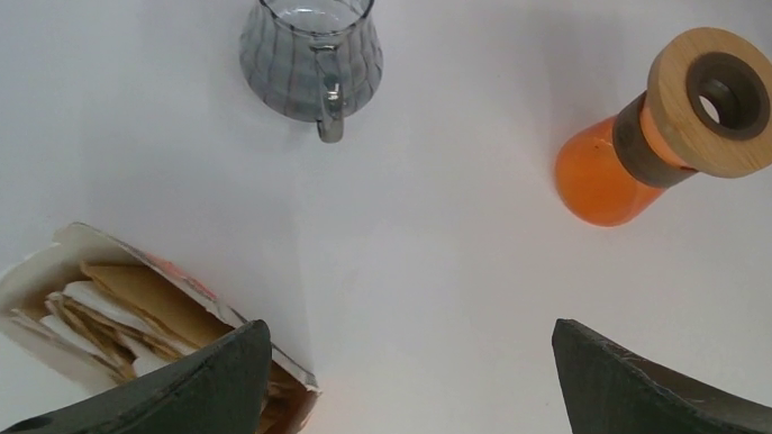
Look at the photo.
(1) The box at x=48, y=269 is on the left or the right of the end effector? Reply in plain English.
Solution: I'd say left.
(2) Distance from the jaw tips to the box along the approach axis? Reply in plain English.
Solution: 6 cm in the pointing direction.
